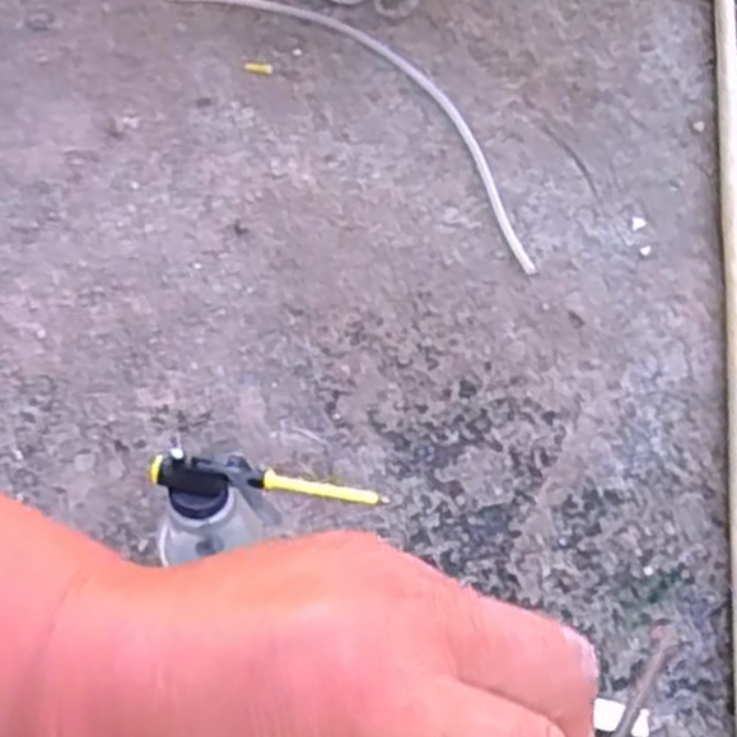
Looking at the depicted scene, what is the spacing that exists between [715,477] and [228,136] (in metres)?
0.593

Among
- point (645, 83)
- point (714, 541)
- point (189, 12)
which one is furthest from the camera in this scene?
point (189, 12)

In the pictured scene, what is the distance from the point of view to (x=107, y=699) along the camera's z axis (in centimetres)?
22.1

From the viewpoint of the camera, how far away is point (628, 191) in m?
0.970

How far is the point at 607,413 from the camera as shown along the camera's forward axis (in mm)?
860

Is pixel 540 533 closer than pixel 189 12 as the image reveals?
Yes

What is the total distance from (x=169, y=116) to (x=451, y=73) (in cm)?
30.7

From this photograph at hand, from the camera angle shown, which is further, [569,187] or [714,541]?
[569,187]

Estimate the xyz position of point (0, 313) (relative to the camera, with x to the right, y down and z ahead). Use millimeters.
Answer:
(-355, -53, 973)

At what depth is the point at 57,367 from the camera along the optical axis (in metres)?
0.936

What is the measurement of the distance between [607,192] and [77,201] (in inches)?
21.21

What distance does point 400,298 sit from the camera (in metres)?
0.930

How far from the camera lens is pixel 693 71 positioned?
1.033 meters

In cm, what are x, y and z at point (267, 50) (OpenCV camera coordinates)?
(-11.2, -35.3, 111.4)

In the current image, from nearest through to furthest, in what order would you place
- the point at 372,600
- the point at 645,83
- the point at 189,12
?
the point at 372,600 → the point at 645,83 → the point at 189,12

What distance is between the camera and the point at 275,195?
1.011 m

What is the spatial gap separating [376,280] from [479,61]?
0.297 meters

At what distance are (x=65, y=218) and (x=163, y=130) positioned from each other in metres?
0.144

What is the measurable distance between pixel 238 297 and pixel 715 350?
435mm

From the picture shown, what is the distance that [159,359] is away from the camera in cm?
92.7

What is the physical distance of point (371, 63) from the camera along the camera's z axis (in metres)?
1.088

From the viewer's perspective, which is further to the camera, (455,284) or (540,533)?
(455,284)

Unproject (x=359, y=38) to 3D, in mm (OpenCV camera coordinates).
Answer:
(-10, -363, 1105)
